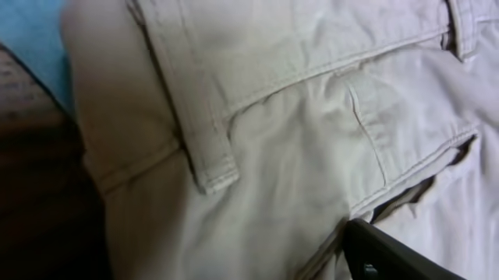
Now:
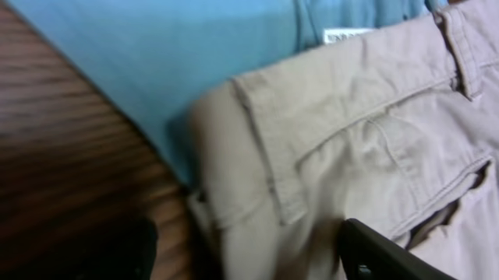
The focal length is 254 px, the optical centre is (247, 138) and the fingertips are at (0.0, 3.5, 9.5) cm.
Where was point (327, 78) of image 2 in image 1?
[285, 16]
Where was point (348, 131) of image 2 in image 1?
[306, 84]
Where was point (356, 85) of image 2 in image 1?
[324, 29]
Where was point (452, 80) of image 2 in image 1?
[443, 36]
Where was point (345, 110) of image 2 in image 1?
[306, 59]
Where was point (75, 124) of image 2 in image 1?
out of view
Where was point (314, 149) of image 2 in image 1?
[258, 101]
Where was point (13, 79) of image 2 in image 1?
out of view
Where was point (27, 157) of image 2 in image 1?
out of view
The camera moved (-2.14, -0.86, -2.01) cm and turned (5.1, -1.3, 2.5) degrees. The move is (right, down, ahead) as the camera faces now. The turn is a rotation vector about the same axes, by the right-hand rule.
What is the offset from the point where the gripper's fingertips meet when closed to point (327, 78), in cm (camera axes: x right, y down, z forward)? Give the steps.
Match in image 1: (285, 16)
Lens distortion: small
Without the rotation = (285, 16) rotated by (-5.1, 1.3, -2.5) degrees = (285, 41)
Parallax in x = 285 - 327 = -42 px
Pixels from centre = 285 - 247 = 38 px
Depth = (focal length · move right - pixels from centre · move ahead) / parallax = (254 · (-2.14) - 38 · (-2.01)) / (-42) = (-543.56 - (-76.38)) / (-42) = -467.18 / (-42) = 11.1 cm
Right of the camera = (x - centre x) · depth / focal length = (327 - 247) · 11.1 / 254 = 3.5 cm
Down from the camera = (y - centre y) · depth / focal length = (78 - 138) · 11.1 / 254 = -2.6 cm
From the fingertips = (right, down, depth) - fingertips = (3.5, -2.6, 11.1) - (0.0, 3.5, 9.5) = (3.5, -6.1, 1.6) cm
If I closed now, would that point be between the fingertips? no
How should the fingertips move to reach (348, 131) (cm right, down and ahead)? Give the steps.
Match in image 1: (306, 84)
Lens distortion: small
Without the rotation = (306, 84) rotated by (-5.1, 1.3, -2.5) degrees = (309, 104)
Parallax in x = 309 - 348 = -39 px
Pixels from centre = 309 - 247 = 62 px
Depth = (focal length · move right - pixels from centre · move ahead) / parallax = (254 · (-2.14) - 62 · (-2.01)) / (-39) = (-543.56 - (-124.62)) / (-39) = -418.94 / (-39) = 10.7 cm
Right of the camera = (x - centre x) · depth / focal length = (348 - 247) · 10.7 / 254 = 4.3 cm
Down from the camera = (y - centre y) · depth / focal length = (131 - 138) · 10.7 / 254 = -0.3 cm
From the fingertips = (right, down, depth) - fingertips = (4.3, -0.3, 10.7) - (0.0, 3.5, 9.5) = (4.3, -3.8, 1.2) cm
If I closed now, would that point be between the fingertips? no
